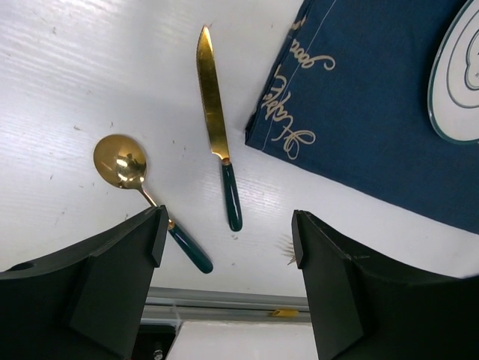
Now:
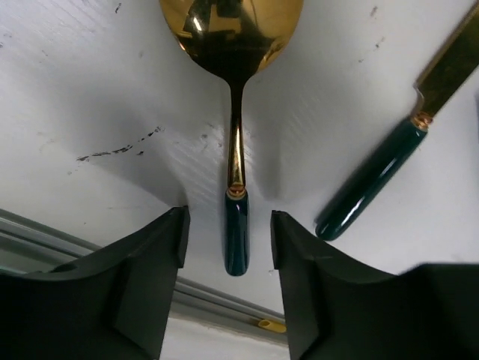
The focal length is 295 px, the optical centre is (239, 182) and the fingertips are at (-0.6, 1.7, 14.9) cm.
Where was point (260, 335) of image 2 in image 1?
[276, 322]
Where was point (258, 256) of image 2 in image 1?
[219, 254]
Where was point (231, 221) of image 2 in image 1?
[180, 240]
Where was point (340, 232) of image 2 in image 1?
[241, 220]
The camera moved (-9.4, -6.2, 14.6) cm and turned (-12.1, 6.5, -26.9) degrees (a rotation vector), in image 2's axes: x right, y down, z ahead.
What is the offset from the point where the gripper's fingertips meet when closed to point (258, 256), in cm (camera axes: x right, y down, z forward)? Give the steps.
In image 1: (219, 254)
Lens distortion: small
Corrected for the turn = (219, 254) rotated by (12.1, -6.5, 26.9) degrees = (171, 169)
Shift in x = 171 − 258 = -87 px
Pixels from centre = 171 − 239 = -68 px
Depth = (focal length × move right − pixels from centre × move ahead) / shift = (295 × (-9.4) − (-68) × 14.6) / (-87) = (-2773 − (-992.8)) / (-87) = -1780.2 / (-87) = 20.5 cm
Right of the camera = (x − centre x) × depth / focal length = (258 − 239) × 20.5 / 295 = 1.3 cm
Down from the camera = (y − centre y) × depth / focal length = (256 − 182) × 20.5 / 295 = 5.1 cm
From the fingertips = (right, down, depth) − fingertips = (1.3, 5.1, 20.5) − (-0.6, 1.7, 14.9) = (1.9, 3.4, 5.6) cm
Would closing now pinch that exact spot? no
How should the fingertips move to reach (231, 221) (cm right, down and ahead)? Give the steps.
In image 1: (180, 240)
Lens distortion: small
Corrected for the turn = (180, 240) rotated by (12.1, -6.5, 26.9) degrees = (140, 139)
Shift in x = 140 − 231 = -91 px
Pixels from centre = 140 − 239 = -99 px
Depth = (focal length × move right − pixels from centre × move ahead) / shift = (295 × (-9.4) − (-99) × 14.6) / (-91) = (-2773 − (-1445.4)) / (-91) = -1327.6 / (-91) = 14.6 cm
Right of the camera = (x − centre x) × depth / focal length = (231 − 239) × 14.6 / 295 = -0.4 cm
Down from the camera = (y − centre y) × depth / focal length = (221 − 182) × 14.6 / 295 = 1.9 cm
From the fingertips = (right, down, depth) − fingertips = (-0.4, 1.9, 14.6) − (-0.6, 1.7, 14.9) = (0.2, 0.2, -0.3) cm
Would closing now pinch that exact spot? yes
